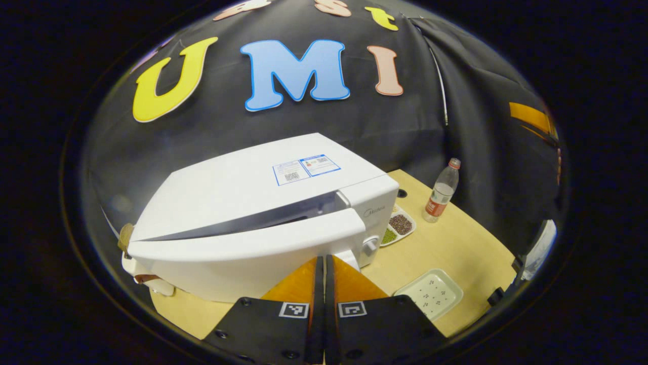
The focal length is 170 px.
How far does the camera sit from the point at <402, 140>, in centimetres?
68.4
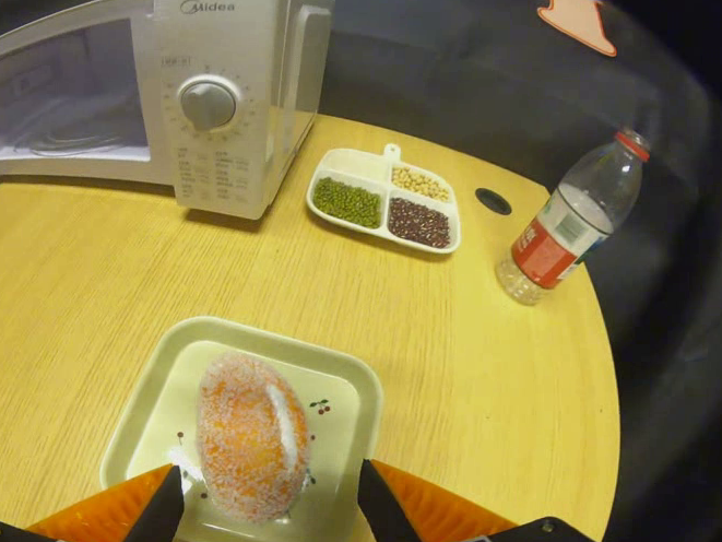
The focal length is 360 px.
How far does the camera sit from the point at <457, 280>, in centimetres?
32.7
